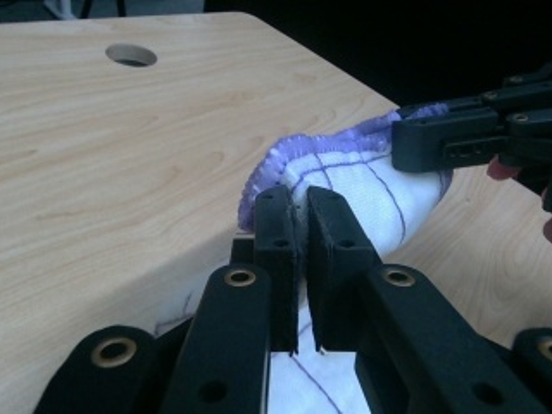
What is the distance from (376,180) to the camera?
0.498 feet

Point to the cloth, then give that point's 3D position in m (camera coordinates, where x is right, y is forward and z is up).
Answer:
(366,176), at (0.035, 0.148, 0.012)

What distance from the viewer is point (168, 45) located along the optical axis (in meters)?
0.412

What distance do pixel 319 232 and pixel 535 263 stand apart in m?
0.315

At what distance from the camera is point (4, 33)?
33.7 cm

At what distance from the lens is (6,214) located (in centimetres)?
20.6

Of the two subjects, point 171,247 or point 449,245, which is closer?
point 171,247

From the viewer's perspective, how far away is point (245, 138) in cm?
32.7

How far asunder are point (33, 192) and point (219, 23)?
1.233ft

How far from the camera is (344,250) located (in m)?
0.075

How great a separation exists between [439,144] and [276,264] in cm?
11.0

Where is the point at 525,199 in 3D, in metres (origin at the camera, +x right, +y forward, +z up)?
(0.257, 0.394, 0.008)

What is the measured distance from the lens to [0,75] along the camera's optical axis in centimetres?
29.2

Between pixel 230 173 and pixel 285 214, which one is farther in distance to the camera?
pixel 230 173

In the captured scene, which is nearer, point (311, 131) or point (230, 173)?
point (230, 173)

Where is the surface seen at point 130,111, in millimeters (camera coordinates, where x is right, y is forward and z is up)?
(-122, 308, 80)

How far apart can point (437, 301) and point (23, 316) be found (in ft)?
0.605

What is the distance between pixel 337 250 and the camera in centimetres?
7.5
